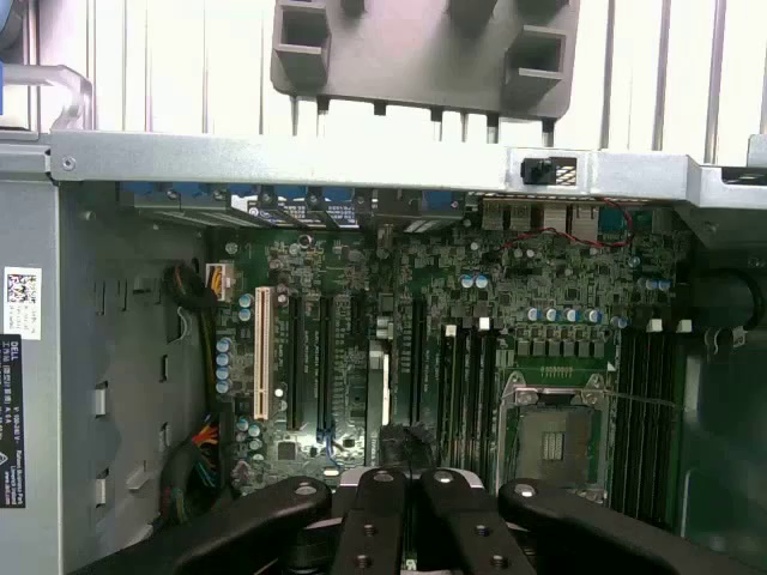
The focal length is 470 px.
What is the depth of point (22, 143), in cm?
16.0
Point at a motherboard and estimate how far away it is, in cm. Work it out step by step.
Position in the image: (477, 332)
Edges: (217, 342), (656, 353)
Size in pixels = √((656 − 217)² + (353 − 342)²) = 439 px
Physical size ≈ 29.2 cm
Distance from the camera = focal length × physical size / size in pixels = 470 × 29.2 / 439 = 31.3 cm
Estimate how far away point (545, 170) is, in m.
0.162
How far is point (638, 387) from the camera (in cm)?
31.8
